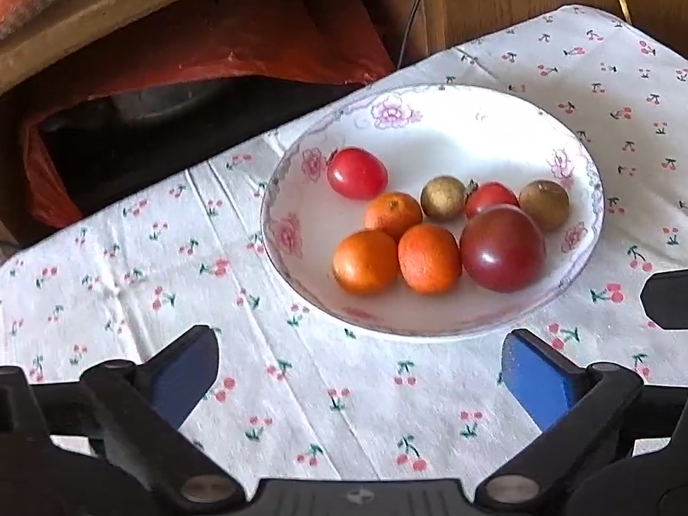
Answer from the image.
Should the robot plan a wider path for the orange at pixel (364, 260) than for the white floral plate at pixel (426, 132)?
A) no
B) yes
A
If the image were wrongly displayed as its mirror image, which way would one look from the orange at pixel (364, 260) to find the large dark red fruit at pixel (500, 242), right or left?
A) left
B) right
A
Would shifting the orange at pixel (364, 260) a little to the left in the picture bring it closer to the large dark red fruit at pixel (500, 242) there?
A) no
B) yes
A
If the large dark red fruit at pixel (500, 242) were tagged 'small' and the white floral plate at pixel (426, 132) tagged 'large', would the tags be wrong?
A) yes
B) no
B
